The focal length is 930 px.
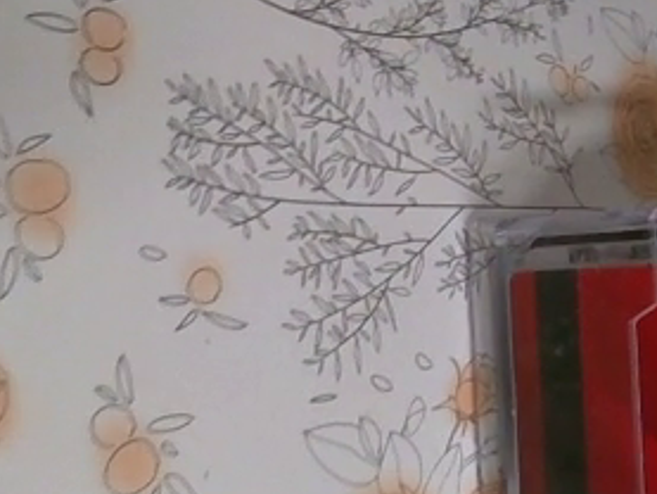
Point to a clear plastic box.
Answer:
(489, 400)

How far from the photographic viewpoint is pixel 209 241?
20.7 cm

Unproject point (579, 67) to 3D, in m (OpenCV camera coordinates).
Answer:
(0.078, -0.056, 0.295)

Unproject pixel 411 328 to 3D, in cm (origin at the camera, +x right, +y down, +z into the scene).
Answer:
(2.1, 2.2, 24.3)

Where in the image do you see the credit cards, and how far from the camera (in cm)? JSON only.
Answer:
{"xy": [629, 428], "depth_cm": 23.8}

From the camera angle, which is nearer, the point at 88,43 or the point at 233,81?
the point at 88,43

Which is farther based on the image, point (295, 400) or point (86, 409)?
point (295, 400)

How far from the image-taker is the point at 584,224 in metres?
0.262

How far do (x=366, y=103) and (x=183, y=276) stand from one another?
2.75 inches

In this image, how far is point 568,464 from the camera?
9.68 inches

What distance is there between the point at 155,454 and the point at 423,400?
7.9 cm

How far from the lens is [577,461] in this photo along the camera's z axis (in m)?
0.244

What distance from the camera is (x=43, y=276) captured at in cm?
18.2

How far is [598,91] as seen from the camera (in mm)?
300

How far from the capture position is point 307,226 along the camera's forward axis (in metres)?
0.224

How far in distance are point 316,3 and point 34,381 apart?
4.50 inches

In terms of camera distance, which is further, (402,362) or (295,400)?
(402,362)

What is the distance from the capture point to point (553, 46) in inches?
11.30

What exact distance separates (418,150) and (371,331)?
0.051 m
